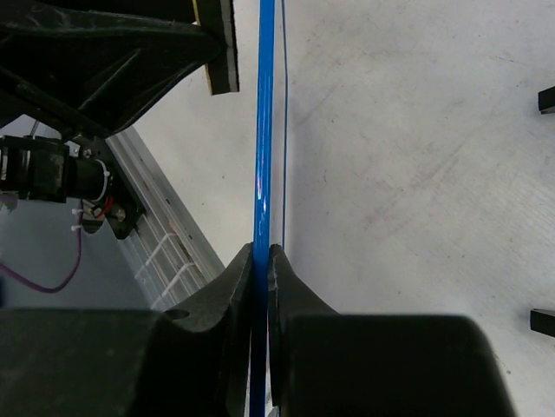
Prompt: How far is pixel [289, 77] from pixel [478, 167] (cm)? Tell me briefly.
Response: My estimate is 20.7 cm.

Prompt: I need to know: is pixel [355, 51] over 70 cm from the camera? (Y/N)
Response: N

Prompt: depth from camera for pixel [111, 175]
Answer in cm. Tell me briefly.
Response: Its depth is about 51.4 cm.

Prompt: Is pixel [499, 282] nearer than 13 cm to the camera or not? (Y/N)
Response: N

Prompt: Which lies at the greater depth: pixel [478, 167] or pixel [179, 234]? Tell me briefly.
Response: I'd go with pixel [179, 234].

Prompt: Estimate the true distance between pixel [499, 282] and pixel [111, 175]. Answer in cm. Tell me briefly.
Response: About 50.6 cm, straight-line.

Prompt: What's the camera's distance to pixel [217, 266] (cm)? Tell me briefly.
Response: The depth is 40.3 cm.

